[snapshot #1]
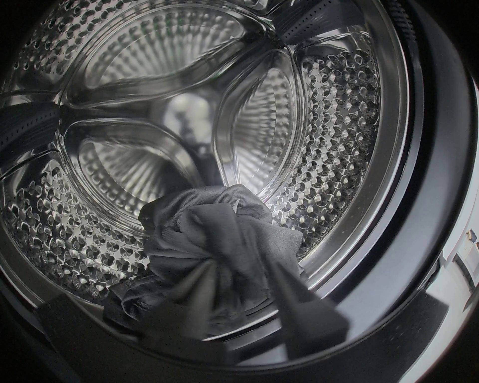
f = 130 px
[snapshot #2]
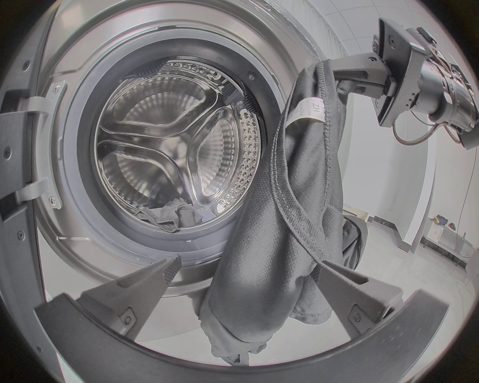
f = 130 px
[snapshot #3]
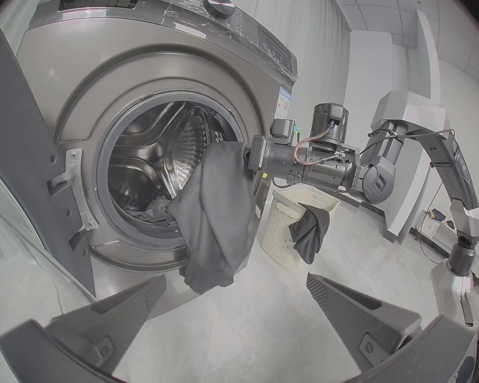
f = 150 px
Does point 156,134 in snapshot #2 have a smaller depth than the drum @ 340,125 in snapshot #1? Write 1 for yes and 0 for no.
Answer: 0
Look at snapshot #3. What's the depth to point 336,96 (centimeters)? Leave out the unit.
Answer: 162.0
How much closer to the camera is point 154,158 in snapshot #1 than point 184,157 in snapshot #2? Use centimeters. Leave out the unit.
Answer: 19.3
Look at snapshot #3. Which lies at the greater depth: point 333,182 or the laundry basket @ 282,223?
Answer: laundry basket @ 282,223
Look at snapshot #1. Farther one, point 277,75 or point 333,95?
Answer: point 277,75
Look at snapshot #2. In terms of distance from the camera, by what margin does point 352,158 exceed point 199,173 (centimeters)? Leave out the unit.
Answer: 124.0
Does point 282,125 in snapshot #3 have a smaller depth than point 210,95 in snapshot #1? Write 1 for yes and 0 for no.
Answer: 0
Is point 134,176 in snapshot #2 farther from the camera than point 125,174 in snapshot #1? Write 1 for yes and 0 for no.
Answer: 1
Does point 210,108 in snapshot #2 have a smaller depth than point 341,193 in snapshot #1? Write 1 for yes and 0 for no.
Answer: 0
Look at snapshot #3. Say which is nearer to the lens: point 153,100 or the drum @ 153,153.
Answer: point 153,100
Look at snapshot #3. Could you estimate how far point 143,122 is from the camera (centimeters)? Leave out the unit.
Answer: 40.4
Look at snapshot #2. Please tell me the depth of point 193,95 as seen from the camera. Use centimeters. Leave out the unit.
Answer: 35.8
